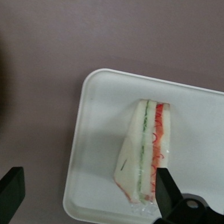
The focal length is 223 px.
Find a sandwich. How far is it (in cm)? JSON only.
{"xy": [145, 155], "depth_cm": 29.4}
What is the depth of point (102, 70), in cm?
32.5
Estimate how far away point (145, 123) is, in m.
0.318
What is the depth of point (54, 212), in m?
0.393
